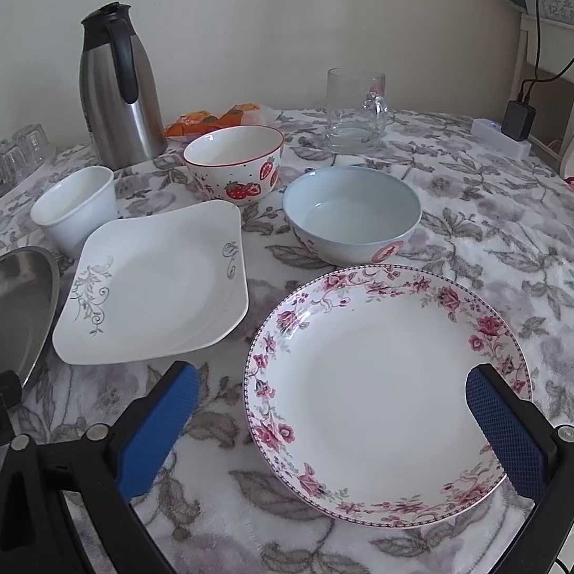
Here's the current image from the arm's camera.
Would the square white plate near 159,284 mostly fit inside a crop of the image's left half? Yes.
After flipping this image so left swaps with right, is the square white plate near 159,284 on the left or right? Right.
